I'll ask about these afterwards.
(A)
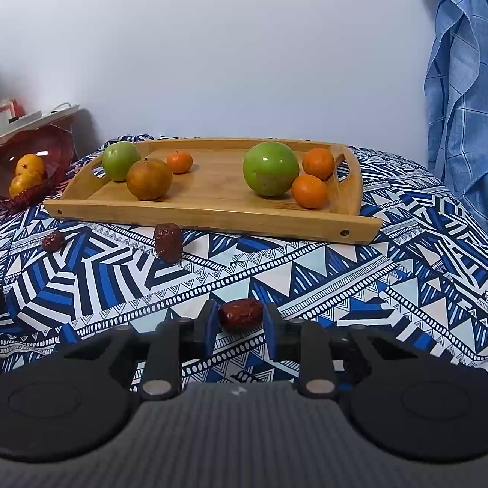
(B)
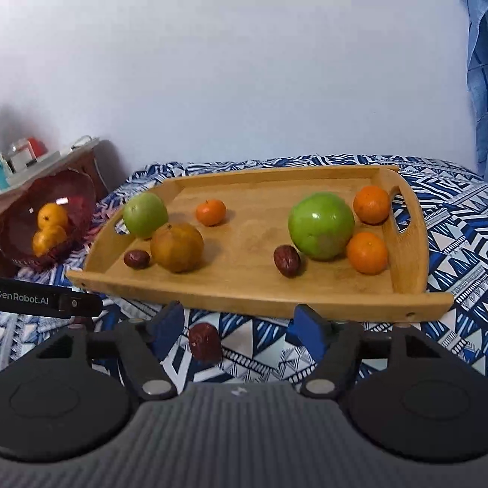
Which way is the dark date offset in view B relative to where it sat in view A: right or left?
right
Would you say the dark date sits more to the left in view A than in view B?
yes
